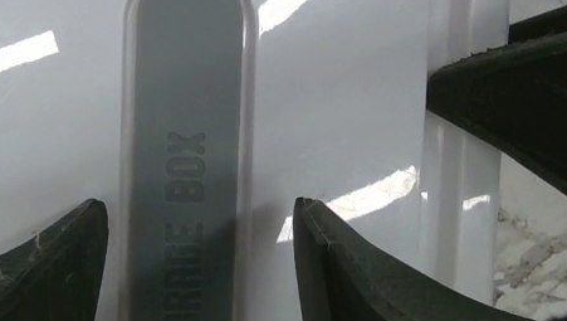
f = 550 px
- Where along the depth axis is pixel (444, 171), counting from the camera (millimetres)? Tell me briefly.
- Around 180 mm.
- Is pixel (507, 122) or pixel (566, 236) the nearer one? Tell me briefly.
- Pixel (507, 122) is closer to the camera.
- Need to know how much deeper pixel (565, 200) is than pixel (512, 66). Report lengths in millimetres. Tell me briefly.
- Pixel (565, 200) is 229 mm farther back.
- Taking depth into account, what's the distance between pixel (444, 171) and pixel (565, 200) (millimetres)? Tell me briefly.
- approx 250 mm
